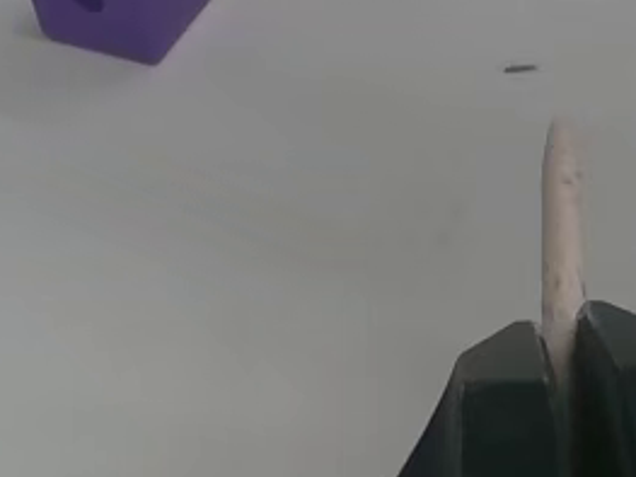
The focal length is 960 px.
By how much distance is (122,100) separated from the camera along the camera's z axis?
0.711ft

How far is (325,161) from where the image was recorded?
20.0 cm

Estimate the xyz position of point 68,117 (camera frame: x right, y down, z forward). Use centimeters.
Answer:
(-5.2, -2.6, 21.4)

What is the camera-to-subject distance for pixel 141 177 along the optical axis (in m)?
0.201

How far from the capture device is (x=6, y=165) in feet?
0.673

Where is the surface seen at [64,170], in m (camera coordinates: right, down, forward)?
(-0.050, -0.014, 0.204)

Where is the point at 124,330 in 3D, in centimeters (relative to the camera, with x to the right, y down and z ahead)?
(-3.3, 1.6, 17.4)

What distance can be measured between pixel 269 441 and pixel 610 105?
107 mm

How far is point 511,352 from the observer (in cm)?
8.3

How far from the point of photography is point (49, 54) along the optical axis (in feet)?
0.747

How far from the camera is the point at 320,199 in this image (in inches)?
7.59

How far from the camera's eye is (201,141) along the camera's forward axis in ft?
0.679

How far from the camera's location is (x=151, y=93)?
21.8cm
